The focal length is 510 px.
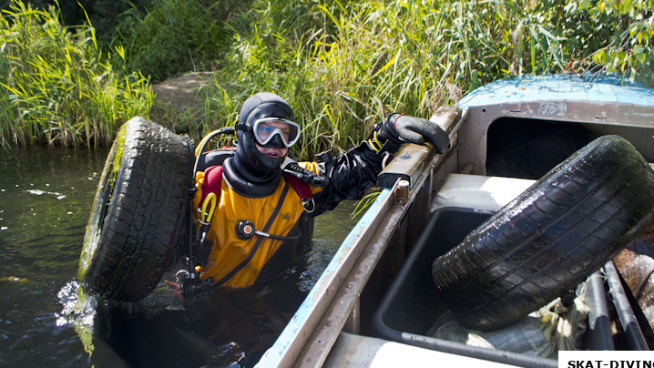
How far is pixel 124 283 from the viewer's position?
2.28m

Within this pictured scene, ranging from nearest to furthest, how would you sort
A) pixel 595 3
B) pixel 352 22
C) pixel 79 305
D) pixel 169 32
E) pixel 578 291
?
1. pixel 578 291
2. pixel 79 305
3. pixel 595 3
4. pixel 352 22
5. pixel 169 32

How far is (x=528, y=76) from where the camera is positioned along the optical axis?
4297 mm

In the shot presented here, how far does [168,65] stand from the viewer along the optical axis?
947 cm

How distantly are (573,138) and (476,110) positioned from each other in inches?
40.7

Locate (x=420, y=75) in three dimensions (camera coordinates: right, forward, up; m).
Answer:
(0.97, 5.30, 1.13)

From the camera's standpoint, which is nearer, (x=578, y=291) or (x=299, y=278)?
(x=578, y=291)

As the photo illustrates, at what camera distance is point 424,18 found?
551 centimetres

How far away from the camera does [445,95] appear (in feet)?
17.1

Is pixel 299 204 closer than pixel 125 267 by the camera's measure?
No

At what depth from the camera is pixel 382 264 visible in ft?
7.47

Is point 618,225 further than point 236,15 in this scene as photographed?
No

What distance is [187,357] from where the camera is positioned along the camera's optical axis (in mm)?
2729

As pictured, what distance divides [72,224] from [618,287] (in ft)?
14.5

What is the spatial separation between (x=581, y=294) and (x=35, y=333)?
2.94 metres

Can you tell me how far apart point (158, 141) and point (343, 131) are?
343 cm

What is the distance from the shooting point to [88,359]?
2739 mm

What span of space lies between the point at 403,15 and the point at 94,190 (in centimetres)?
416

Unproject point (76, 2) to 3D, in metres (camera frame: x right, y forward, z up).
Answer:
(-4.98, 10.07, 3.60)

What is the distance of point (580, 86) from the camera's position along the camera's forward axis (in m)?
3.64

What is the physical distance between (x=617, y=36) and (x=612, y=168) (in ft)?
7.18

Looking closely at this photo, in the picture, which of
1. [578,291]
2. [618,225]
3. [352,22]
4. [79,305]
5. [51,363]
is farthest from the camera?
[352,22]

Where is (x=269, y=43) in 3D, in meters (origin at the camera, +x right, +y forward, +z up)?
(-0.88, 7.79, 2.15)
